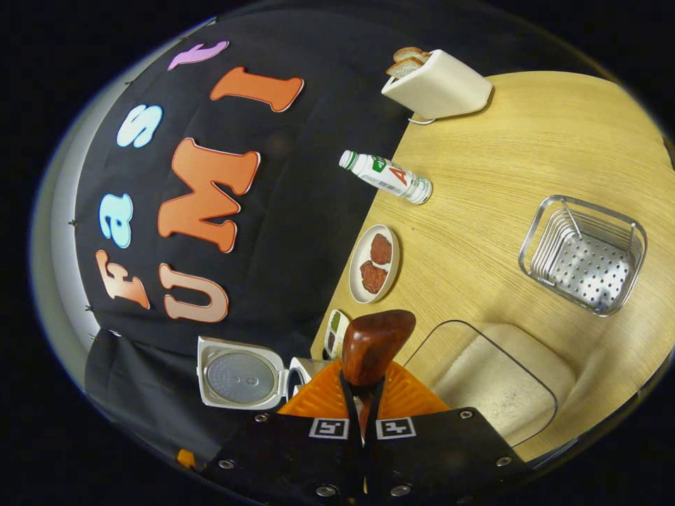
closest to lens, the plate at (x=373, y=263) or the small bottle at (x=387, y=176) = small bottle
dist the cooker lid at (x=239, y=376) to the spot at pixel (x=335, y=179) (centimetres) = 71.0
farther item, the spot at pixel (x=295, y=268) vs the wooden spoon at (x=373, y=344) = spot at pixel (x=295, y=268)
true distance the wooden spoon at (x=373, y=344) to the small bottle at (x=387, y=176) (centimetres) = 35.3
